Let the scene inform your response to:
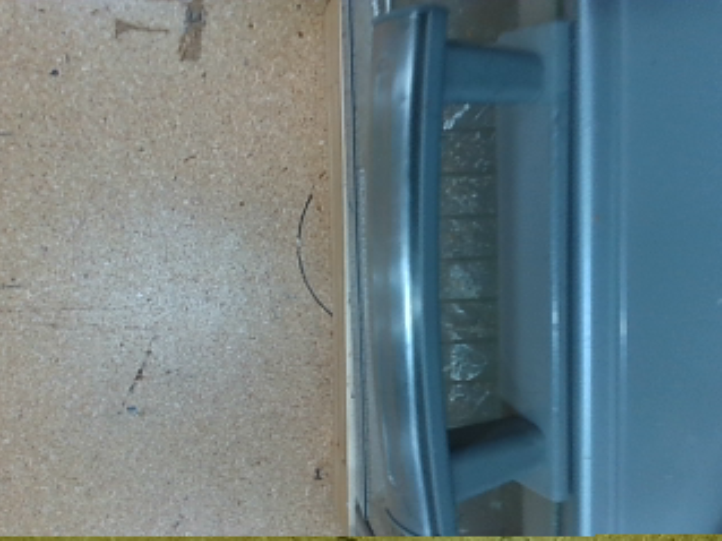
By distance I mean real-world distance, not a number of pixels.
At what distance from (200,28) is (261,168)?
0.083 m

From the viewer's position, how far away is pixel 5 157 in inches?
15.02

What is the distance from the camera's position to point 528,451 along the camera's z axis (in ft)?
0.624

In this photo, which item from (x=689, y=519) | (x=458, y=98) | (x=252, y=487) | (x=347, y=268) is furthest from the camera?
(x=252, y=487)

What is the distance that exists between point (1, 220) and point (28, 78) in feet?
0.259

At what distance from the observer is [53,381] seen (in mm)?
403

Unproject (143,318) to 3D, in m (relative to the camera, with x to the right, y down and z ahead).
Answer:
(-0.126, 0.028, 0.406)

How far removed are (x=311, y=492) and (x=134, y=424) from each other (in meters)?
0.116

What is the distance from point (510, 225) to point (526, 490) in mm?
78

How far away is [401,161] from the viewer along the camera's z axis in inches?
6.35

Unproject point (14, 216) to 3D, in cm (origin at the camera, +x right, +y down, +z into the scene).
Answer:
(-19.1, -3.0, 38.7)

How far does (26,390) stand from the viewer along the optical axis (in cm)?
40.1

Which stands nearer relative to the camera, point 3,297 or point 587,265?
point 587,265

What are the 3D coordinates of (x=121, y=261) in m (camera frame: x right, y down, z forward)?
(-0.137, -0.005, 0.400)

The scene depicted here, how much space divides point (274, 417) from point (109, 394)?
9.7 centimetres

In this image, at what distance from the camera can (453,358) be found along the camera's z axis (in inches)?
14.21

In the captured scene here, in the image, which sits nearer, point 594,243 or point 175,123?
point 594,243

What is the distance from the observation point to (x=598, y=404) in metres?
0.187

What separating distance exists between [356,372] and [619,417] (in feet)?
0.604

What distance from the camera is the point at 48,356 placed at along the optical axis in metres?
0.400

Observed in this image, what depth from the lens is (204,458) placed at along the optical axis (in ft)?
1.392

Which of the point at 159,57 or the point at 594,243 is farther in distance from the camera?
the point at 159,57

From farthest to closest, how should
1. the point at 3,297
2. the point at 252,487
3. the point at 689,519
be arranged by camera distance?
the point at 252,487 > the point at 3,297 > the point at 689,519
